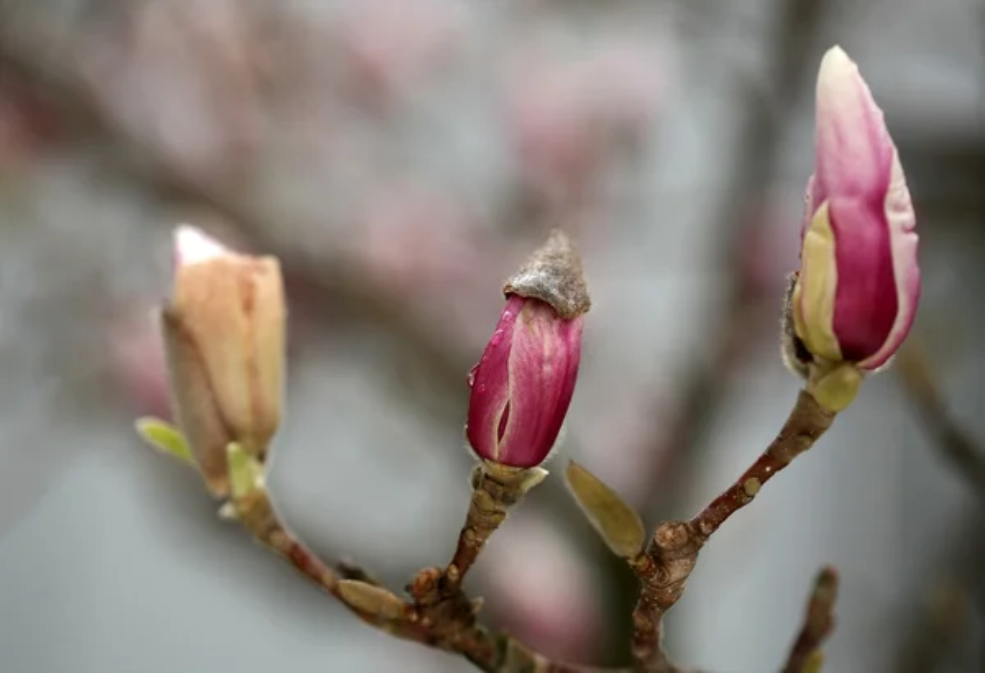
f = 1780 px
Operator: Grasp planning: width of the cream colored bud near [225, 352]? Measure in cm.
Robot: 2.4 centimetres, roughly.
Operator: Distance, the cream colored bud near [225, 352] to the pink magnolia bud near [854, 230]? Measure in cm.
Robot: approx 14.3 centimetres
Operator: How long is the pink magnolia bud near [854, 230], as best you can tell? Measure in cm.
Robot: Around 5.3 centimetres long.
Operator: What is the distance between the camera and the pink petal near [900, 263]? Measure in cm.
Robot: Its depth is about 29.8 centimetres.
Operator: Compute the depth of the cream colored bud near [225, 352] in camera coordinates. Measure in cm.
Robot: Maybe 37.6 centimetres.
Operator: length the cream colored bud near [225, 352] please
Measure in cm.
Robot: It measures roughly 5.3 centimetres.
